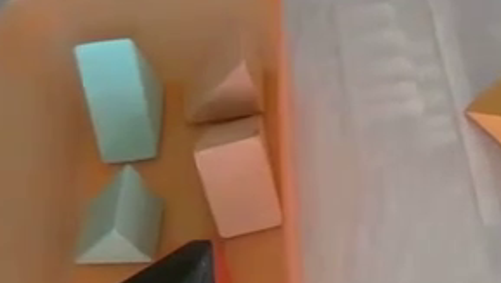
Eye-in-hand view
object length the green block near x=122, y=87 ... 57 mm
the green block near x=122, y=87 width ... 34 mm
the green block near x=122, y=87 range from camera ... 267 mm
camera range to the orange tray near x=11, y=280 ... 227 mm
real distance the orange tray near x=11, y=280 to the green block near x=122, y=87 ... 98 mm
